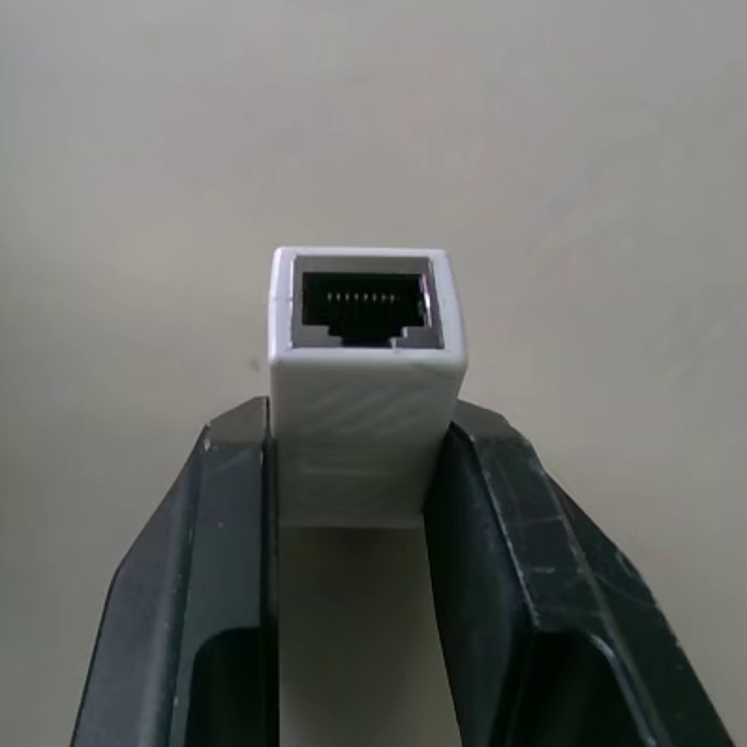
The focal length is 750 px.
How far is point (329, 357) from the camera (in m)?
0.075
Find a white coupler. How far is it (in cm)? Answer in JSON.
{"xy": [366, 372], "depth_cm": 7.6}
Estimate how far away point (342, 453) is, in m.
0.084
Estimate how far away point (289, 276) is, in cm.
8.1
